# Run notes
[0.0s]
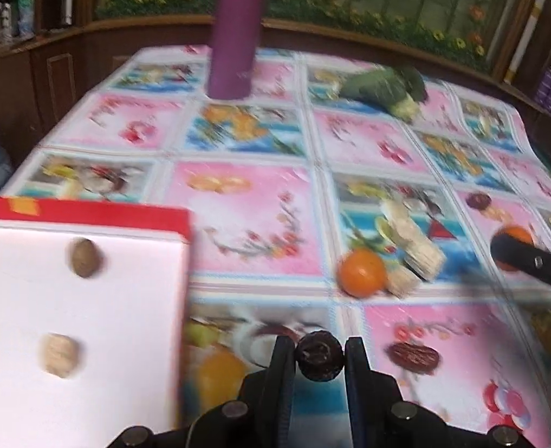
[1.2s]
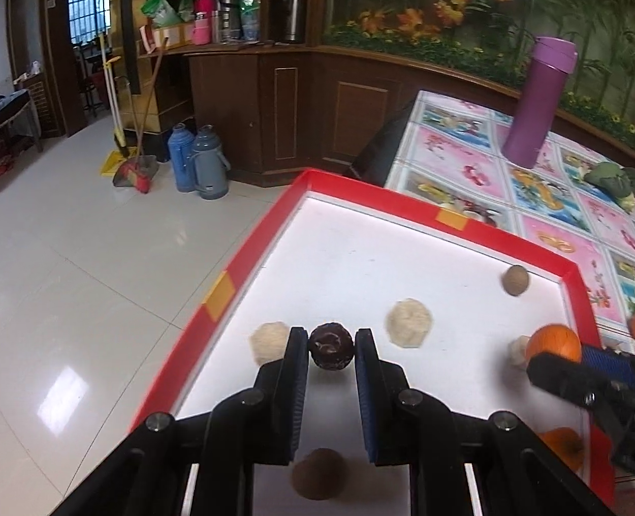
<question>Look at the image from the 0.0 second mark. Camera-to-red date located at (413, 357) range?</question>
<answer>approximately 0.178 metres</answer>
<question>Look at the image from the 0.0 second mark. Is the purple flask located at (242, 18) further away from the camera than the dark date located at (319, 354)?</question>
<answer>yep</answer>
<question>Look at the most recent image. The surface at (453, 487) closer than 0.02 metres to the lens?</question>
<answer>nope</answer>
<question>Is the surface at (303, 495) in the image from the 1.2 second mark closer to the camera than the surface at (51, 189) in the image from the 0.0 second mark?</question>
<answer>yep</answer>
